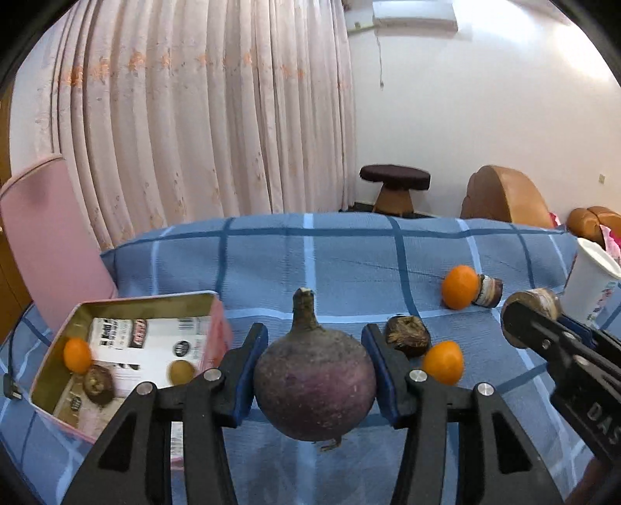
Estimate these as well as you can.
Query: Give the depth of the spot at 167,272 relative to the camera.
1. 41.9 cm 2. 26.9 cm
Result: 2. 26.9 cm
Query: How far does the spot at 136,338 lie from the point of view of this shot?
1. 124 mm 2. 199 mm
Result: 2. 199 mm
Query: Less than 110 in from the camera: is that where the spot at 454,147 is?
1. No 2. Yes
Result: 2. Yes
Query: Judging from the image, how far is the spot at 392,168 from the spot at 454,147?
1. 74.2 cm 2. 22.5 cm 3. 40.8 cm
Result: 1. 74.2 cm
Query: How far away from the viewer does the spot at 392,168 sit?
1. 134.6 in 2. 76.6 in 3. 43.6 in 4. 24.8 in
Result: 2. 76.6 in
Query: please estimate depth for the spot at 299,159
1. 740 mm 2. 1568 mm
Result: 2. 1568 mm
